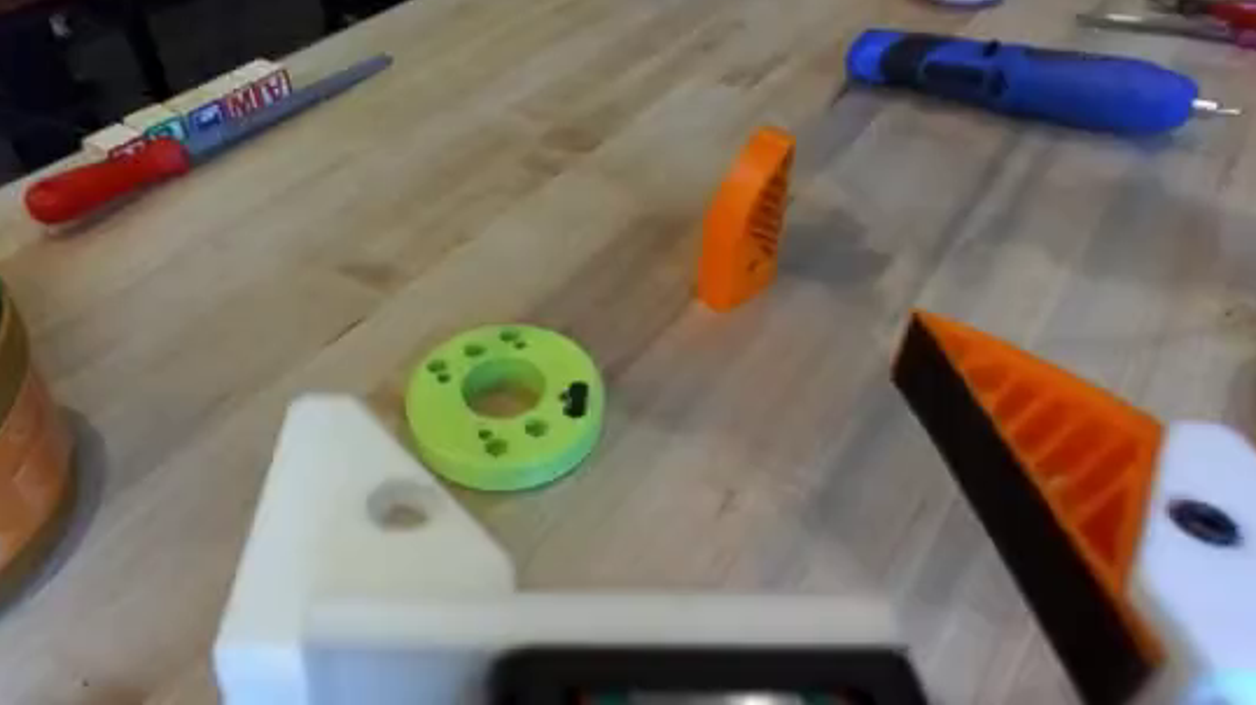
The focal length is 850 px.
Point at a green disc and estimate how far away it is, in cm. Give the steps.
Pixel: (507, 386)
Edge pixels: (407, 407), (601, 407)
Apparent size = 601 - 407 = 194 px
Physical size ~ 8.6 cm
Distance = focal length * physical size / apparent size = 850 * 8.6 / 194 = 37.7 cm
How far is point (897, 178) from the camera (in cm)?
52.7
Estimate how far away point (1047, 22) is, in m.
0.687
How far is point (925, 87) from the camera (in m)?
0.595
